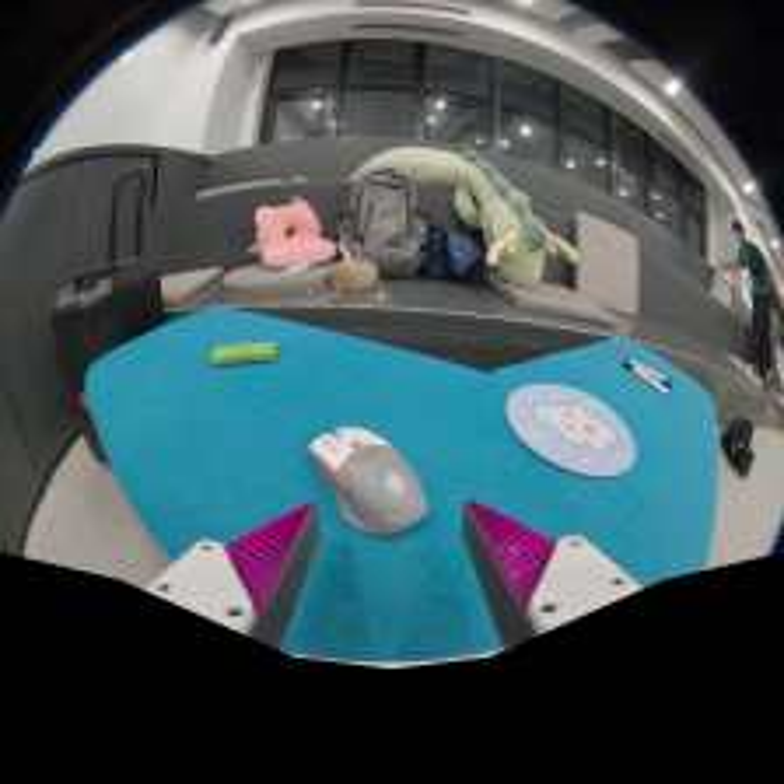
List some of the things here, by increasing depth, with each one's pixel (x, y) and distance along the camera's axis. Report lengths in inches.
gray computer mouse: [376, 491]; 8.8 in
round mouse pad: [568, 428]; 13.6 in
green case: [236, 351]; 17.2 in
beige cushion: [176, 288]; 31.7 in
beige cushion: [253, 278]; 34.9 in
green dragon plush toy: [516, 243]; 35.8 in
beige cushion: [558, 302]; 36.6 in
gray backpack: [379, 222]; 39.5 in
dark blue bag: [449, 253]; 41.5 in
pink neck pillow: [292, 232]; 42.2 in
beige cushion: [607, 271]; 45.1 in

